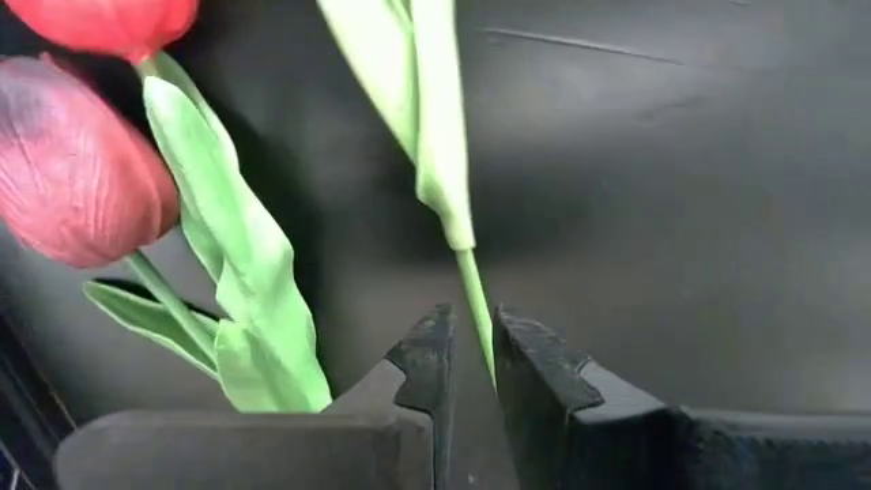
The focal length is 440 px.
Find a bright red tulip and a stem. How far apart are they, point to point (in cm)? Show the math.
Bright red tulip: at (89, 195), depth ≈ 9.2 cm
Stem: at (140, 264), depth ≈ 12.3 cm
Offset in the image plane ≈ 1.9 cm
Depth offset = 12.3 − 9.2 = 3.1 cm
Total distance = √(offset in the image plane² + depth offset²) = √(1.9² + 3.1²) = 3.6 cm
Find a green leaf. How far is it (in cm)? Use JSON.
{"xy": [140, 313], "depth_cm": 13.3}
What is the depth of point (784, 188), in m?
0.13
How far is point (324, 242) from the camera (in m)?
0.13
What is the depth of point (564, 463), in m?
0.06
